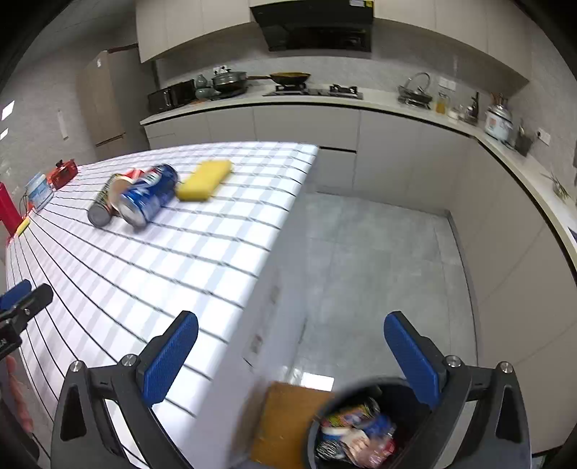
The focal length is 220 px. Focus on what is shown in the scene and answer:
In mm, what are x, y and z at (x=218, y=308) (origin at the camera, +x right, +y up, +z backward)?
(-71, -58, -204)

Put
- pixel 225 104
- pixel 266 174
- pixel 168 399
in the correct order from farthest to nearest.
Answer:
pixel 225 104 > pixel 266 174 > pixel 168 399

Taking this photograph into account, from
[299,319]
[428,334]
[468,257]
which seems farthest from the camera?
[468,257]

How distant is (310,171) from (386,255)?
1105mm

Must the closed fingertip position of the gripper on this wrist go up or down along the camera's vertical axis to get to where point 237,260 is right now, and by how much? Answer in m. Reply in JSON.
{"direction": "up", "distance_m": 0.024}

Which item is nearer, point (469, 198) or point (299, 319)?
point (299, 319)

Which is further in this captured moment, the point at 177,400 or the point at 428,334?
the point at 428,334

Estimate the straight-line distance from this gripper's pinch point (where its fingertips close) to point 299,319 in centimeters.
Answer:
78.2

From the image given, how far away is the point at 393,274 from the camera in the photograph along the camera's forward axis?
1.253 m

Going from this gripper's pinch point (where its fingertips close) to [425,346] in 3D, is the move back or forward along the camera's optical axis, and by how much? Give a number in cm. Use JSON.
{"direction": "back", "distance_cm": 5.6}

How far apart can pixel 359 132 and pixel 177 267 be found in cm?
150.4

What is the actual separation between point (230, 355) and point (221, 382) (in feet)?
0.133

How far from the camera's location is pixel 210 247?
0.849 feet

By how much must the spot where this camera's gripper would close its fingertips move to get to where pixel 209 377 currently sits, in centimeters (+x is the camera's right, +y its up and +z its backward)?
(-7.2, -7.6, -3.2)

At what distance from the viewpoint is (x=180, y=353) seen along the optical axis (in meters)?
0.084

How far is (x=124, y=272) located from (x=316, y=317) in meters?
0.996

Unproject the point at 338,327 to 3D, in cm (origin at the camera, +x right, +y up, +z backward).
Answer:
(24.0, -39.4, -106.2)

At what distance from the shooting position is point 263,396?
0.477m

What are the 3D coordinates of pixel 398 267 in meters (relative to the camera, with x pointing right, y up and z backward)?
(0.674, -0.117, -1.280)

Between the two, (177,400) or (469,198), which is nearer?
(177,400)

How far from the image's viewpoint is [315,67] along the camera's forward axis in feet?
4.789

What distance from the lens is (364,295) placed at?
117.4 centimetres

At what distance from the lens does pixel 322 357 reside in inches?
37.89

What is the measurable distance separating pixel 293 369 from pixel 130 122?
8.670ft

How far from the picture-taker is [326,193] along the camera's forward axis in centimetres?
182.7

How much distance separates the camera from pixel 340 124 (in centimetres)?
133.2

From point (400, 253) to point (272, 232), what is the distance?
1.313 meters
